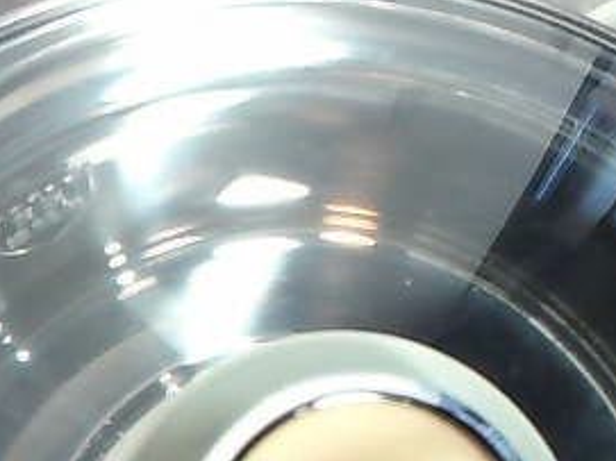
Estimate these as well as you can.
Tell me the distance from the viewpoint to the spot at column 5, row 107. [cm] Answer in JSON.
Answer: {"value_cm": 20.1}
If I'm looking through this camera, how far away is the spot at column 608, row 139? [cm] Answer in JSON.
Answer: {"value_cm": 22.0}
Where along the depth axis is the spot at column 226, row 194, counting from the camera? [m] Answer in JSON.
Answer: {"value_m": 0.228}
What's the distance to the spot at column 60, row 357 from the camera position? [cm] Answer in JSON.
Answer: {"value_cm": 22.6}
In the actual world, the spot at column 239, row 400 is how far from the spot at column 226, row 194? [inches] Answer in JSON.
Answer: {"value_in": 3.9}
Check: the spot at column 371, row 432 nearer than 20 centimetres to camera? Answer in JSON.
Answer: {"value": true}
